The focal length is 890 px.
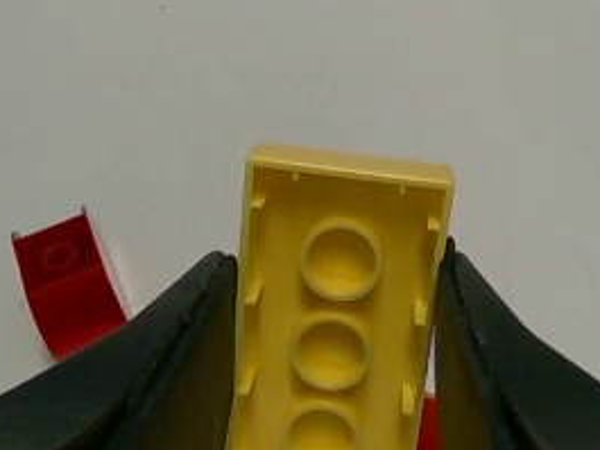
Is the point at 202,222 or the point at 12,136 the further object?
the point at 12,136

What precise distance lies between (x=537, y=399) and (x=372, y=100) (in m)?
0.384

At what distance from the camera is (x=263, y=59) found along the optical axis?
49.4cm

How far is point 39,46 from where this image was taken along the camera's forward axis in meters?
0.530

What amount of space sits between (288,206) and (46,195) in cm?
33.3

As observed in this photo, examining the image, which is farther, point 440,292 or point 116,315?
point 116,315

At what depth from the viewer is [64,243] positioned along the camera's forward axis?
377 mm

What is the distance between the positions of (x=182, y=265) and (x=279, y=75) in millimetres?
132

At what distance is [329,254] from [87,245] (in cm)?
24.9

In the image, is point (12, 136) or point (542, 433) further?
point (12, 136)

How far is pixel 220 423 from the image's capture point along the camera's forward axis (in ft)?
0.412

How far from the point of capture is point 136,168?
45.3cm

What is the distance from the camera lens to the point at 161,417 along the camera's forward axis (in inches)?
3.57

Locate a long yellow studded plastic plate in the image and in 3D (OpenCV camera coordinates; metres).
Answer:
[324,435], at (0.004, 0.035, 0.149)

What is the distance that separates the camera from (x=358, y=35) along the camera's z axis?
0.495 metres

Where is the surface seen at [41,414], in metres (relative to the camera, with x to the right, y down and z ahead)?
(-0.023, 0.017, 0.084)

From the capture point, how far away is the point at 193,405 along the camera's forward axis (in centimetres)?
10.6

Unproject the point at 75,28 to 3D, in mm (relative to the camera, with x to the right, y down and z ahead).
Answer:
(-133, -118, 537)
